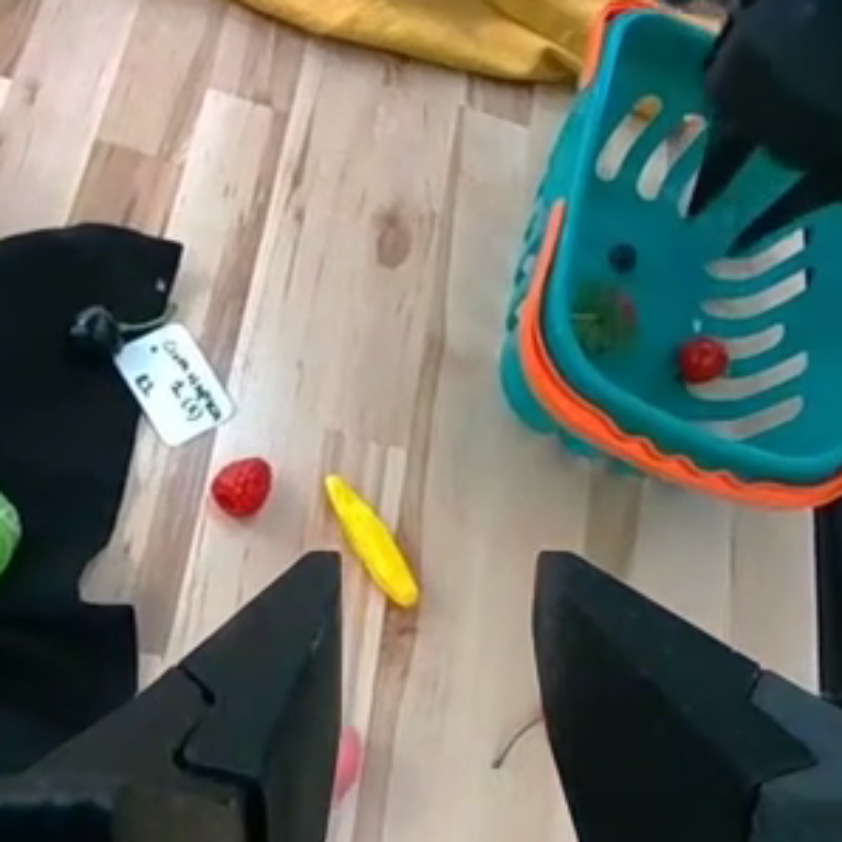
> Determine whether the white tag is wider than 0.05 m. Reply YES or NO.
NO
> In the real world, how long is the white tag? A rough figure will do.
My estimate is 0.05 m.
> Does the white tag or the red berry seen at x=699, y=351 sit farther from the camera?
The red berry, it's more distant.
